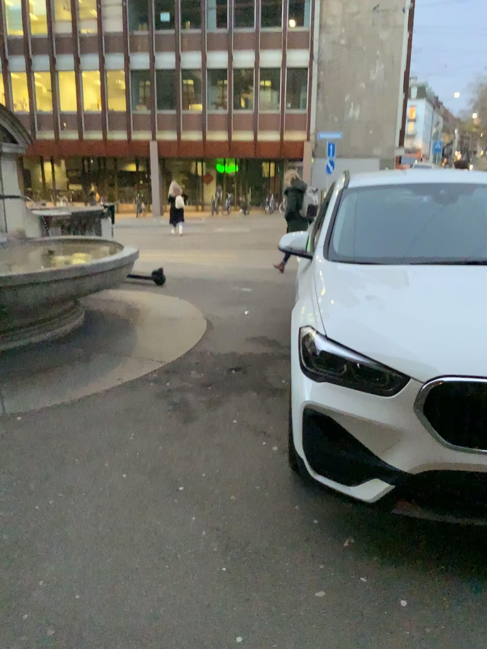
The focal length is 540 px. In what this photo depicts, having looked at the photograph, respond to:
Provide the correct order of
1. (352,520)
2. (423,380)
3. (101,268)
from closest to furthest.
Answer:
(423,380), (352,520), (101,268)

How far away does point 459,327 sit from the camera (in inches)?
84.6

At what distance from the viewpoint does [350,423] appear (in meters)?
2.13

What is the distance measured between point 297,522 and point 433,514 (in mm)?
604

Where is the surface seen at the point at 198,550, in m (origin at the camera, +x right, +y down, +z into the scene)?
(-0.18, 0.95, 2.20)

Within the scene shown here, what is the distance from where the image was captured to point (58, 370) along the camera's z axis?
4.22m

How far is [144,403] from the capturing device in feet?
12.0

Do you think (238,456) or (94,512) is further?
(238,456)

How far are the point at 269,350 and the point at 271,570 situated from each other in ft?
9.08

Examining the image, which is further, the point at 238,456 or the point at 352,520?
the point at 238,456

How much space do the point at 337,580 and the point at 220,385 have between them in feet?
6.77

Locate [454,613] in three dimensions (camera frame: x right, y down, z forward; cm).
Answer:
(74, 104, 189)

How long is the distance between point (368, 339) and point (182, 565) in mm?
1149

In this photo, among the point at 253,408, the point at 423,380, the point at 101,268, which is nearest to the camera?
the point at 423,380

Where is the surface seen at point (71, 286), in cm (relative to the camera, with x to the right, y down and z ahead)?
(-144, -26, 454)

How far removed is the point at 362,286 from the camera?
2.62m

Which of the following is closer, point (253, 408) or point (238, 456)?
point (238, 456)

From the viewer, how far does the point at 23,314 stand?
438 centimetres

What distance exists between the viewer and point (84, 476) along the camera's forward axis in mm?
2736

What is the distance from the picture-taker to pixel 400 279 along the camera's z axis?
2.67 m

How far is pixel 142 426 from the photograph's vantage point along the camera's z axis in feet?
10.9

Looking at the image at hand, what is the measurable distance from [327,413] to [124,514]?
40.8 inches

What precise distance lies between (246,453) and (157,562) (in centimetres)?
96
